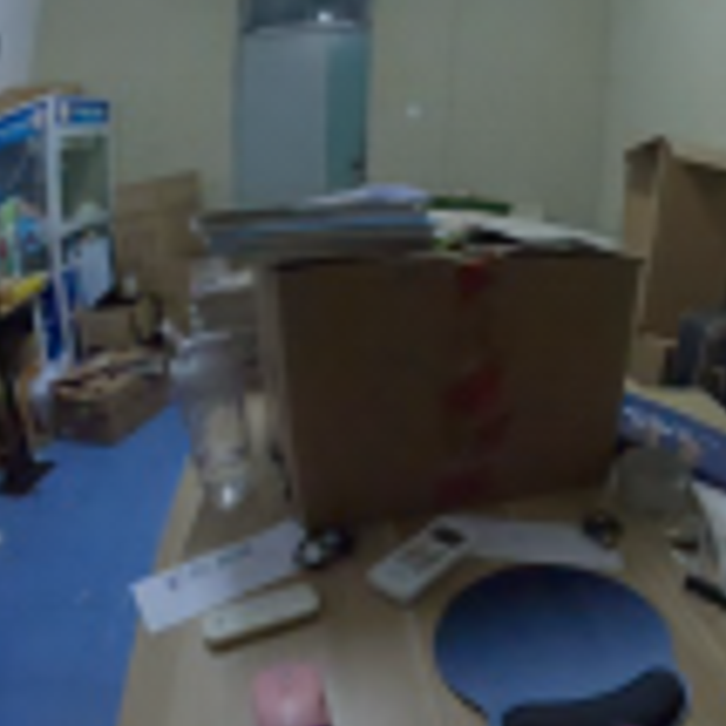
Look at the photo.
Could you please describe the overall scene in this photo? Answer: This is a cluttered room with a light wooden table in the foreground, holding a big cardboard box, a pale remote-like device, a pink object and a round blue mat-like item. More cardboard boxes and a blue and white display cabinet stand around the room. A doorway is visible in the pale wall at the back.
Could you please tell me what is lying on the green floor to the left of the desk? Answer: The floor is actually blue, with cardboard boxes on it.
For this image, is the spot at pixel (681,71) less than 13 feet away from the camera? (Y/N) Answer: Y
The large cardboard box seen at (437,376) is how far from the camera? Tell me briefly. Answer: Its depth is about 2.1 feet.
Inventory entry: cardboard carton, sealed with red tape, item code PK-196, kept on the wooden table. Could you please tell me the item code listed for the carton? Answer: PK-196
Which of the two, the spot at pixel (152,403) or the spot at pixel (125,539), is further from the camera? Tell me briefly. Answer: Probably the spot at pixel (152,403).
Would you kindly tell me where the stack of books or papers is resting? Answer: It is resting on top of the big cardboard box on the table.
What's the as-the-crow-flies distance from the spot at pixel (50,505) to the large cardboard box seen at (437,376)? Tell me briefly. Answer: Just about 7.1 feet.
